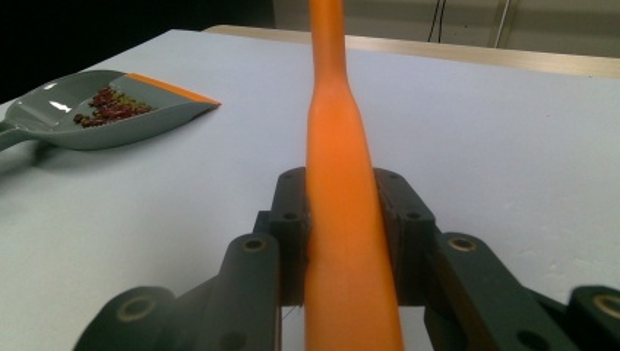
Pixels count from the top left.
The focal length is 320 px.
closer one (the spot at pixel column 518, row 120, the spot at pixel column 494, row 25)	The spot at pixel column 518, row 120
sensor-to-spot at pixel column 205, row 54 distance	448 mm
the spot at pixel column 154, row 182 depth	246 mm
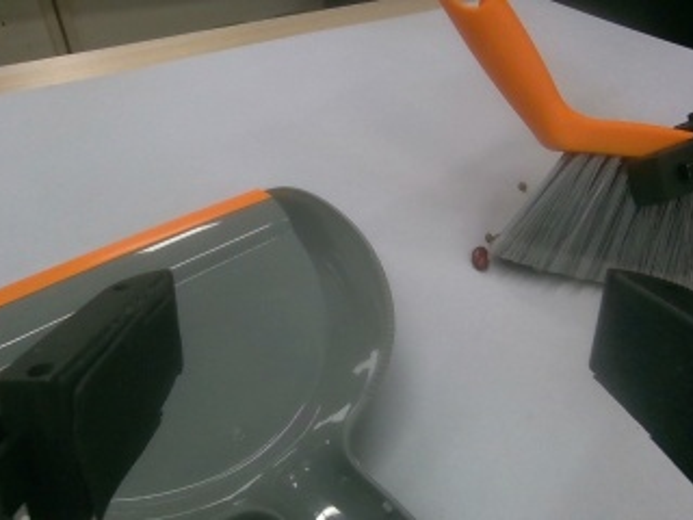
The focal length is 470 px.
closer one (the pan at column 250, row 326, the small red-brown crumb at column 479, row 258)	The pan
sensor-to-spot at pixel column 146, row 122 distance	308 mm
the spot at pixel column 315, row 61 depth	403 mm
